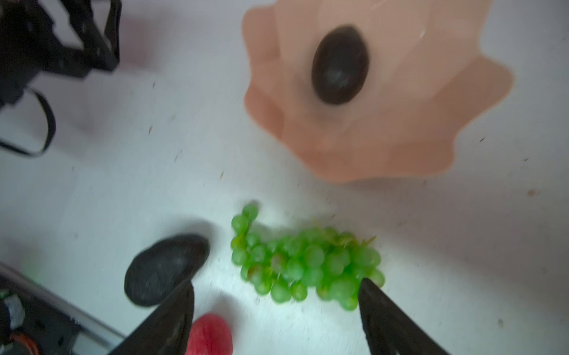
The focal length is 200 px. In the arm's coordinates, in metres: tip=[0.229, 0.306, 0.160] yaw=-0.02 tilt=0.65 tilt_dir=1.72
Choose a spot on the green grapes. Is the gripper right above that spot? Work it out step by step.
Green grapes: at (307, 261)
Where the gripper would land: (287, 250)
Error right in the picture ≈ 0.018 m
Error up in the picture ≈ -0.006 m
Picture right, in the arm's axes = (cos(yaw), sin(yaw)) = (cos(-0.02), sin(-0.02)) = (1.000, -0.020)
Picture up, in the arm's axes = (-sin(yaw), cos(yaw)) = (0.020, 1.000)
Move = error right × picture right + error up × picture up = 0.018 × (1.000, -0.020) + (-0.006) × (0.020, 1.000) = (0.018, -0.006) m
Goal = tip + move = (0.229, 0.306) + (0.018, -0.006) = (0.247, 0.300) m
Distance to move = √(0.018² + (-0.006)²) = 0.019 m
Lined up (within 0.02 m)? 0.019 < 0.02, so yes
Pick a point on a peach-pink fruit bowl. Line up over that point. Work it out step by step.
Peach-pink fruit bowl: at (431, 138)
Where the gripper would land: (287, 250)
Error right in the picture ≈ 0.145 m
Error up in the picture ≈ 0.102 m
Picture right, in the arm's axes = (cos(yaw), sin(yaw)) = (cos(-0.02), sin(-0.02)) = (1.000, -0.020)
Picture up, in the arm's axes = (-sin(yaw), cos(yaw)) = (0.020, 1.000)
Move = error right × picture right + error up × picture up = 0.145 × (1.000, -0.020) + 0.102 × (0.020, 1.000) = (0.147, 0.099) m
Goal = tip + move = (0.229, 0.306) + (0.147, 0.099) = (0.376, 0.405) m
Distance to move = √(0.147² + 0.099²) = 0.177 m
Lined up before moving (within 0.02 m)? 0.177 ≥ 0.02, so no
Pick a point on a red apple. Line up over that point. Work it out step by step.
Red apple: at (209, 335)
Where the gripper would land: (287, 250)
Error right in the picture ≈ -0.081 m
Error up in the picture ≈ -0.083 m
Picture right, in the arm's axes = (cos(yaw), sin(yaw)) = (cos(-0.02), sin(-0.02)) = (1.000, -0.020)
Picture up, in the arm's axes = (-sin(yaw), cos(yaw)) = (0.020, 1.000)
Move = error right × picture right + error up × picture up = -0.081 × (1.000, -0.020) + (-0.083) × (0.020, 1.000) = (-0.083, -0.081) m
Goal = tip + move = (0.229, 0.306) + (-0.083, -0.081) = (0.146, 0.225) m
Distance to move = √((-0.083)² + (-0.081)²) = 0.116 m
Lined up before moving (within 0.02 m)? 0.116 ≥ 0.02, so no
